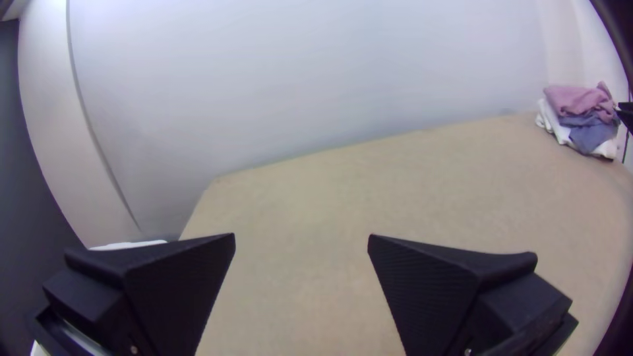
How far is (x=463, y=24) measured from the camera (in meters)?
0.423

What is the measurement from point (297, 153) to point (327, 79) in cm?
20.8

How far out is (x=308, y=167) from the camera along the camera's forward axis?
1.643 feet

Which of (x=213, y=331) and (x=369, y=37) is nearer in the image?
(x=213, y=331)

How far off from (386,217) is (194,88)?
20.42 inches

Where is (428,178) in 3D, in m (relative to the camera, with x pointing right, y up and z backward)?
(0.220, 0.006, -0.348)

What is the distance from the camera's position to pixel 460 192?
0.962 feet

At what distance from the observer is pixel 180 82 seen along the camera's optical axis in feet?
1.581

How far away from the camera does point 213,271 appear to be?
0.269 ft

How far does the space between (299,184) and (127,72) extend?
57.3cm

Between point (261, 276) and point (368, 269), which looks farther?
point (261, 276)

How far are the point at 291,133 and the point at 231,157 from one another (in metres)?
0.172

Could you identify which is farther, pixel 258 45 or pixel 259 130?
pixel 259 130

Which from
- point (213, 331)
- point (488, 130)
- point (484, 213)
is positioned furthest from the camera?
point (488, 130)

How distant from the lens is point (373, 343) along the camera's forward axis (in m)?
0.162

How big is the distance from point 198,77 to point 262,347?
1.849ft

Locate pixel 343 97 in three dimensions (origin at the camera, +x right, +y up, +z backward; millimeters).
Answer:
(107, 211, -535)

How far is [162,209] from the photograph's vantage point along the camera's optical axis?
651 mm

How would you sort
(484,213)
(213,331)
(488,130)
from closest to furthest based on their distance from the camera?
(213,331)
(484,213)
(488,130)

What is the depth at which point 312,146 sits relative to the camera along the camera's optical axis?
58.9 centimetres

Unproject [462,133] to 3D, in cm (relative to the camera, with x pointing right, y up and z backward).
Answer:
(40.7, 12.3, -45.7)

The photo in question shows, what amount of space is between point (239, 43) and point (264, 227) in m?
0.423

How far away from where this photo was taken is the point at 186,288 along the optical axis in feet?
0.206
